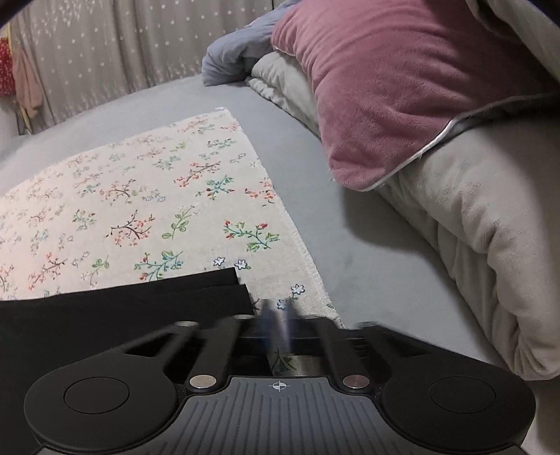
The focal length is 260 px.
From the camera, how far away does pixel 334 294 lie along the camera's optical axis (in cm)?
16.4

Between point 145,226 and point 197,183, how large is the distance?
77 mm

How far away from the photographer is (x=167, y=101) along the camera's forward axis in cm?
61.9

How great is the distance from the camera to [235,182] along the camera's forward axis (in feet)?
0.875

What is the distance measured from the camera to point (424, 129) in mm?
128

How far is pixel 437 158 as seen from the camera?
0.129 m

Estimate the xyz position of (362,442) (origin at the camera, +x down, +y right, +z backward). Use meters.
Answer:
(0.037, 0.015, -0.037)

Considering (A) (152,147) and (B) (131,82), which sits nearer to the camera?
(A) (152,147)

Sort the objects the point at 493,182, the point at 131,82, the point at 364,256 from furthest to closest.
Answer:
the point at 131,82 > the point at 364,256 > the point at 493,182

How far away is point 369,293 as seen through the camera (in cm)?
16.2

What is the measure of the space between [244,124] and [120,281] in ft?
1.034

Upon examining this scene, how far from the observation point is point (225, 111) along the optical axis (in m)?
0.449

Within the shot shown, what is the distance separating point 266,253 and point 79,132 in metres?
0.824

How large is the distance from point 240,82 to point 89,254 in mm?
693

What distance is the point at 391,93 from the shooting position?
5.08 inches

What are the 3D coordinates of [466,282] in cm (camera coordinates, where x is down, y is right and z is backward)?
(2.5, 12.0, -14.1)

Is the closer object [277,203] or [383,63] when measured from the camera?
[383,63]

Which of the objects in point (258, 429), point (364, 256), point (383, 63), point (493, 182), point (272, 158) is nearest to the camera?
point (258, 429)

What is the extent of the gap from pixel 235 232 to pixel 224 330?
137mm

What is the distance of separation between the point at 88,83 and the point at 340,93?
7.465 feet

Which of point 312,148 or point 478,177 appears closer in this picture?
point 478,177

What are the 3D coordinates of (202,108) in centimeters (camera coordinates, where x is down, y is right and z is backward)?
(-29.8, -18.1, -50.0)

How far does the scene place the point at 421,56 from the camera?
0.112m
